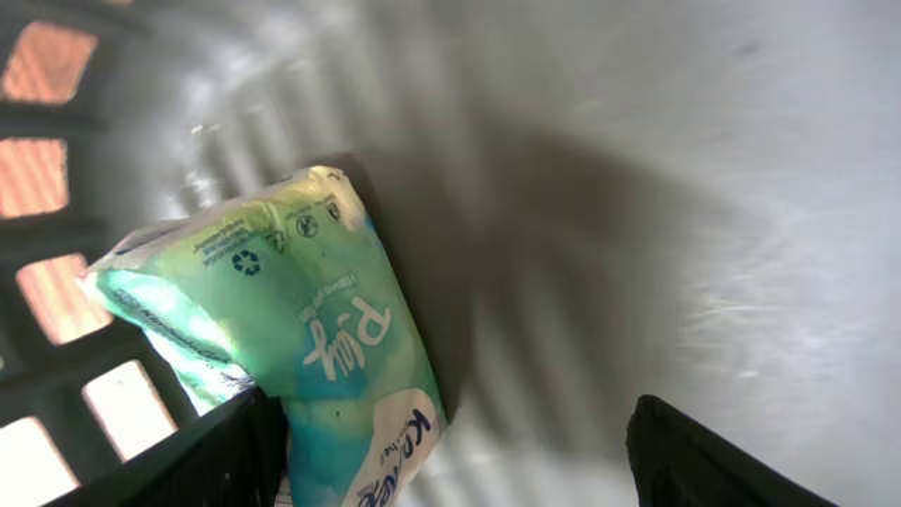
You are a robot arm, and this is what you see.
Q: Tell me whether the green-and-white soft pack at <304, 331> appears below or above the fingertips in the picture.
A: above
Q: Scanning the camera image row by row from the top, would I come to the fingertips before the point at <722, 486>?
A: yes
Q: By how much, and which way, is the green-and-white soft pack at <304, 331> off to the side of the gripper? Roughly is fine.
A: 0.03 m left
